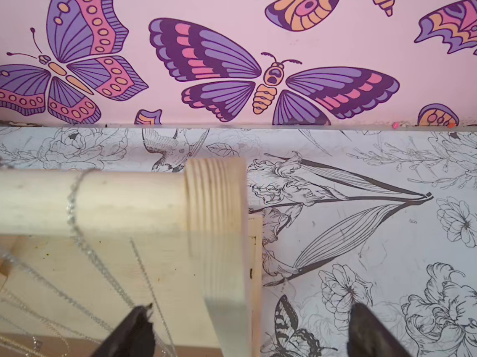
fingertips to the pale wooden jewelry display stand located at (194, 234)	1.7 inches.
